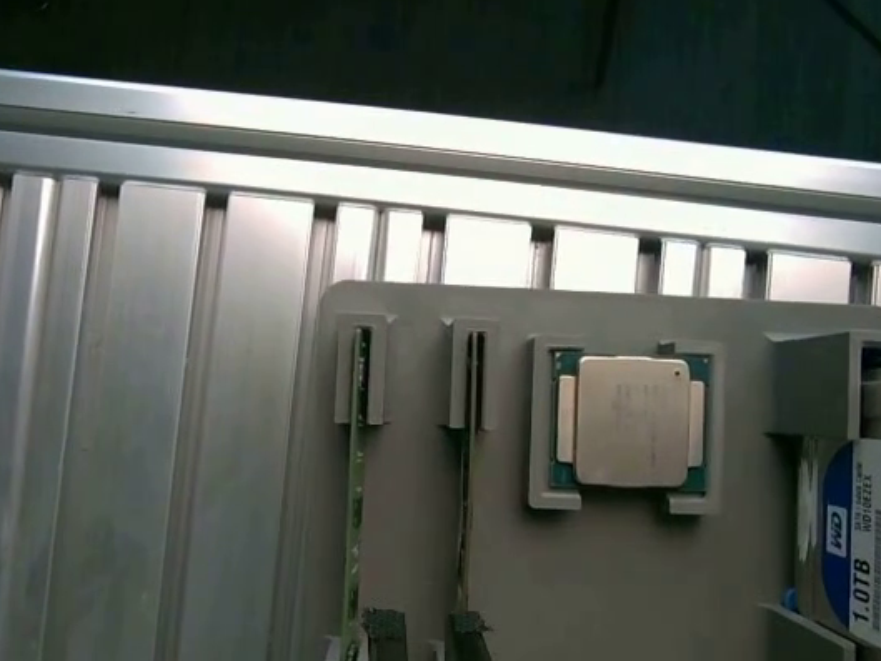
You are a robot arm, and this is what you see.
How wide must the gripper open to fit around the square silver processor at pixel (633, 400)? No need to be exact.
~4 cm
